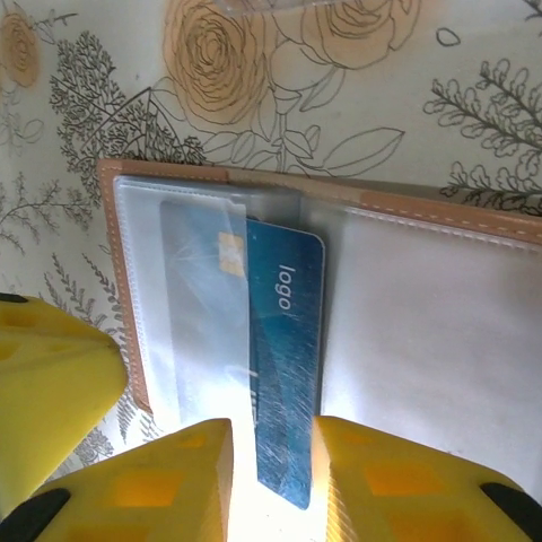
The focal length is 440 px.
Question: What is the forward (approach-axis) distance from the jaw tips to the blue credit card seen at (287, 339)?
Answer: It's 2.8 cm.

